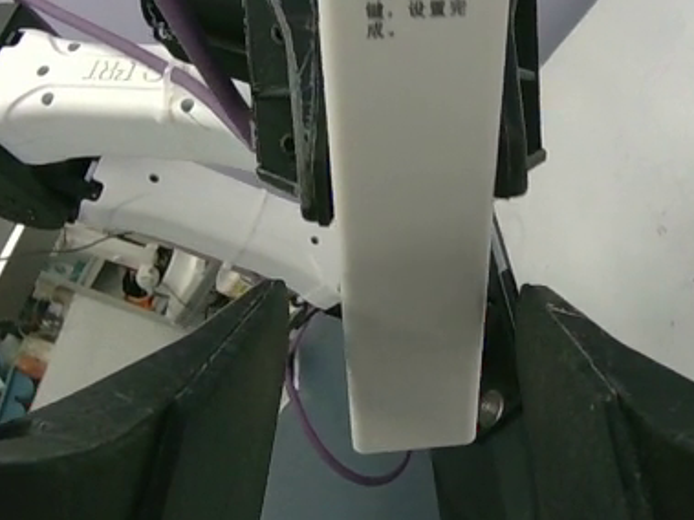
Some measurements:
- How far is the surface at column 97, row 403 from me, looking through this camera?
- 0.088 m
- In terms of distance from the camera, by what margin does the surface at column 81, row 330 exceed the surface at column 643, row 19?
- 2.449 m
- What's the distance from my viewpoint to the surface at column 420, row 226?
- 0.132 m
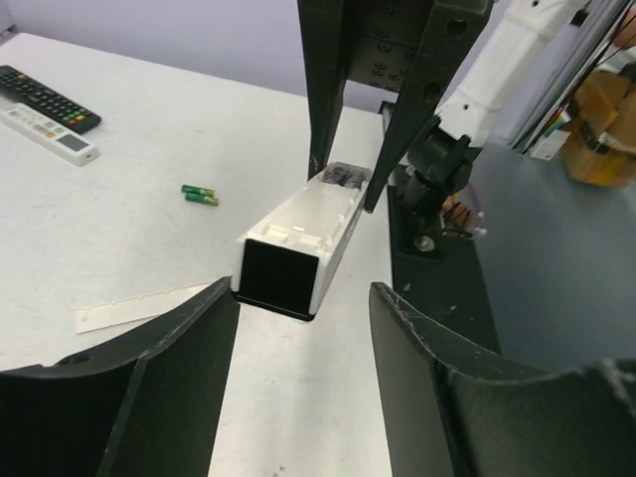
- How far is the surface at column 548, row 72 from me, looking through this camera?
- 0.737 m
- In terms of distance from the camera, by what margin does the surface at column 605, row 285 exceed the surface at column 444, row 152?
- 0.103 m
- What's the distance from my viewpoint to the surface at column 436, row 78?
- 0.177 m
